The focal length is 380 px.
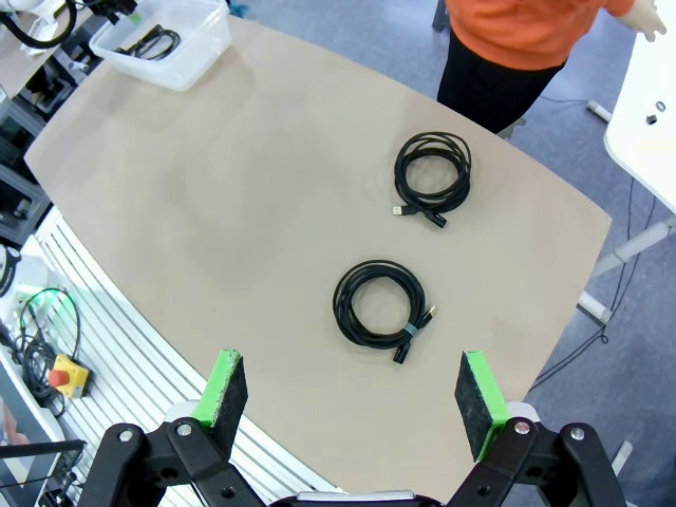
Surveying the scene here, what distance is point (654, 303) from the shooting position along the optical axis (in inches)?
50.42

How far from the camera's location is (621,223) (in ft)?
4.60

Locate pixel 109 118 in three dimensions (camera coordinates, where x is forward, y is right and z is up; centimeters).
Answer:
(71.6, -52.1, 32.3)

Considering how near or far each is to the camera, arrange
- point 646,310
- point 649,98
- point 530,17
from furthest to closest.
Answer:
1. point 646,310
2. point 649,98
3. point 530,17

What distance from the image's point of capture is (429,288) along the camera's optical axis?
1.785ft

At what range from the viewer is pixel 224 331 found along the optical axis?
0.56 m

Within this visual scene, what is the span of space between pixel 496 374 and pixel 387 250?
243mm

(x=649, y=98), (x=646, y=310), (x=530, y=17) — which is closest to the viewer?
(x=530, y=17)

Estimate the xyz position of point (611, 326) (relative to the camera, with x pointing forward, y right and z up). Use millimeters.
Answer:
(1295, 1122, -270)

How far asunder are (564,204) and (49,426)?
1.13m

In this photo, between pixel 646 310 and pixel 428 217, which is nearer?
pixel 428 217

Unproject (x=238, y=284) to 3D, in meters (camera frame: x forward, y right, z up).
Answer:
(0.575, -0.156, -0.035)

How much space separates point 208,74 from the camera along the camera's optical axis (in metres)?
0.71

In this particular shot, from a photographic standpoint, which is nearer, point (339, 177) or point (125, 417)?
point (339, 177)

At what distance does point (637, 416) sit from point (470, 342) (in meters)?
1.36

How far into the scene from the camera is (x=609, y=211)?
1.42 meters

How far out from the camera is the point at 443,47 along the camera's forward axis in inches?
70.15

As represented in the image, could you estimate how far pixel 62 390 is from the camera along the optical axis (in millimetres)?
634

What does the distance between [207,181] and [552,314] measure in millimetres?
605

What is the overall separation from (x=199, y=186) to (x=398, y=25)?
1.80 metres

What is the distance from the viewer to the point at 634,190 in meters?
1.43

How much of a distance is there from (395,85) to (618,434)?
5.118ft

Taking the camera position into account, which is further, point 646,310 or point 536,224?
point 646,310
